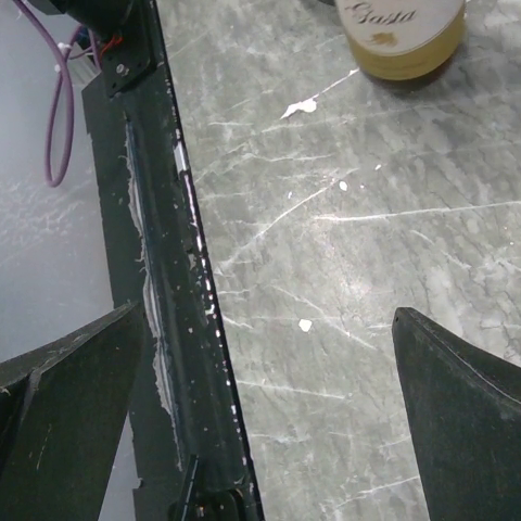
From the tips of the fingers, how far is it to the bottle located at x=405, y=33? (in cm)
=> 21.6 cm
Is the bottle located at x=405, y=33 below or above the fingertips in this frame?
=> above
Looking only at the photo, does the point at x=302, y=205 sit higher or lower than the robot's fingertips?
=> higher
